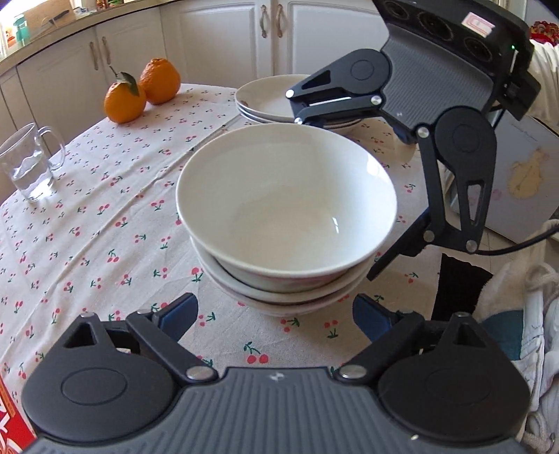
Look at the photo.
Q1. the depth at the point at column 492, row 158, in cm? Digits only.
A1. 10.8

Q2. I want to know how far the point at column 279, row 264 is from the camera. Use cm. Digits only.
A2. 15.5

Q3. Is the point at column 452, row 79 out past 8 cm from the camera?
A3. yes

Q4. which is deeper the point at column 263, row 244 or the point at column 384, row 313
A4. point at column 263, row 244

Q5. Estimate the real-world distance between the point at column 452, row 79 and the point at column 136, row 283. Use cm. Digits only.
A5. 27.4

Q6. Please verify whether the lens is less than 34 cm from the point at column 136, row 283.
A6. yes

